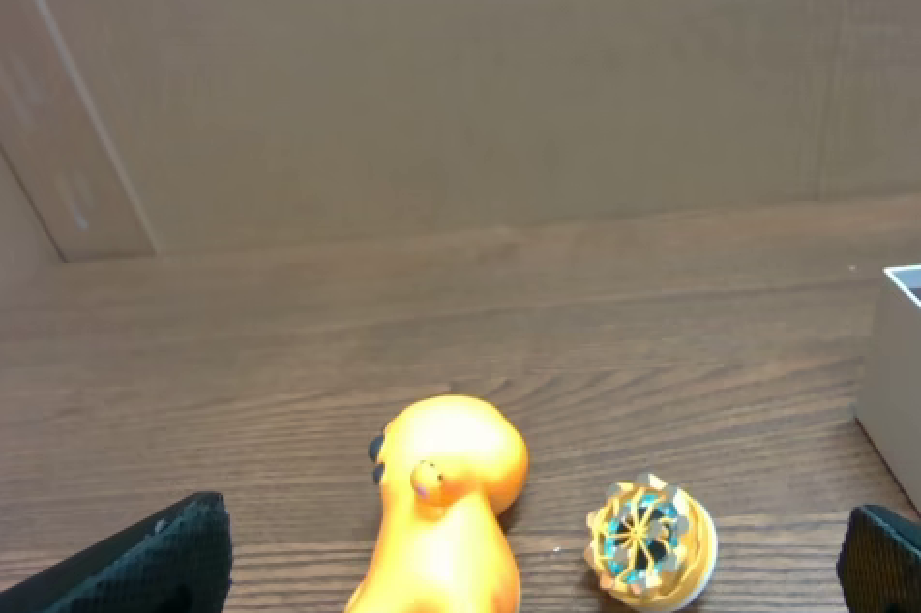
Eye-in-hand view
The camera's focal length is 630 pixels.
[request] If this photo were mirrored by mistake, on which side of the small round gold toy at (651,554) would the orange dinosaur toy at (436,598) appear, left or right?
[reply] right
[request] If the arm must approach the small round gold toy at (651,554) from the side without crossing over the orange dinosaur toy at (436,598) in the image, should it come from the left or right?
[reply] right
